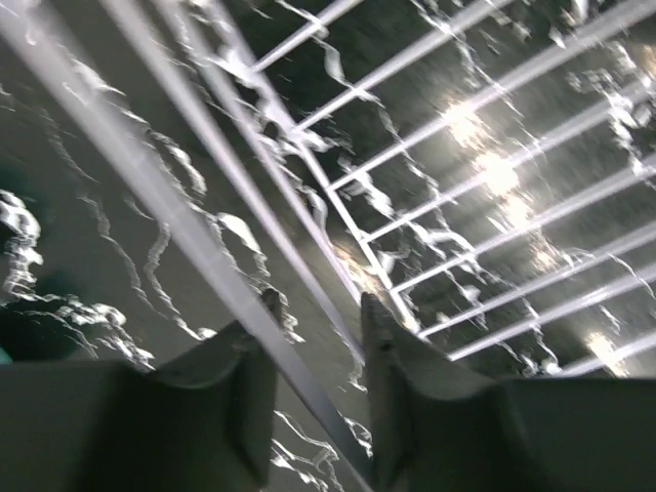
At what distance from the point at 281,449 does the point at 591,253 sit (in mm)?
222

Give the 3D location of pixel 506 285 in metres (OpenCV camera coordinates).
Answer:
(0.095, 0.019, 0.213)

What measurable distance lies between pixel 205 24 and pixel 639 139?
0.677 ft

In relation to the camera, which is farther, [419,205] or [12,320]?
[12,320]

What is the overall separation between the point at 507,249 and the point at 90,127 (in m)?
0.222

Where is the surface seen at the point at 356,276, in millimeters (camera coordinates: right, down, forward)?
(15, 14, 218)

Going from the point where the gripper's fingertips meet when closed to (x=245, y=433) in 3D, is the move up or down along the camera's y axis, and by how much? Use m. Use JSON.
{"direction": "down", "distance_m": 0.019}

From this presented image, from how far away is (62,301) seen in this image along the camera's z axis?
0.780 ft

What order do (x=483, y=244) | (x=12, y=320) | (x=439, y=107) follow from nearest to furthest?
(x=439, y=107) < (x=483, y=244) < (x=12, y=320)

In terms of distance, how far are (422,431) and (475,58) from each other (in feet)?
0.551

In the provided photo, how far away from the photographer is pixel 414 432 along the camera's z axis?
0.070 metres

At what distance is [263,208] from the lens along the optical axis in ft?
0.683

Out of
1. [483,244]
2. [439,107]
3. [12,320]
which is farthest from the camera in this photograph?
[12,320]

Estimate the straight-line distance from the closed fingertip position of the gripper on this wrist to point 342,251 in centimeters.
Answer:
6.7

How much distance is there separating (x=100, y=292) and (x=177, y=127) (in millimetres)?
111

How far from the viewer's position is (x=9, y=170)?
0.692 ft

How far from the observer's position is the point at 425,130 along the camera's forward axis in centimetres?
18.9

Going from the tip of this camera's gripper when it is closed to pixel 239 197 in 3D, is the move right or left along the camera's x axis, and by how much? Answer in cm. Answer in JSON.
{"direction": "left", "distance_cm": 4.5}

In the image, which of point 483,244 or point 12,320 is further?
point 12,320

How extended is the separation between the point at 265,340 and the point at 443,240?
128 mm

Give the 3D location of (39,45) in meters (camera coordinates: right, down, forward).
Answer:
(-0.138, -0.097, 0.188)

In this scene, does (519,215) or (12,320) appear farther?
(12,320)

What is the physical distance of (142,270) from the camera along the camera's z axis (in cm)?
22.6

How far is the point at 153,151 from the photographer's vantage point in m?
0.202

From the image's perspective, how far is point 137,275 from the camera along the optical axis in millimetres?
227

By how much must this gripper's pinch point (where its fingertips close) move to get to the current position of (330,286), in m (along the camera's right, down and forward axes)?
(0.003, 0.001, 0.072)

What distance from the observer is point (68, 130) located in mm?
201
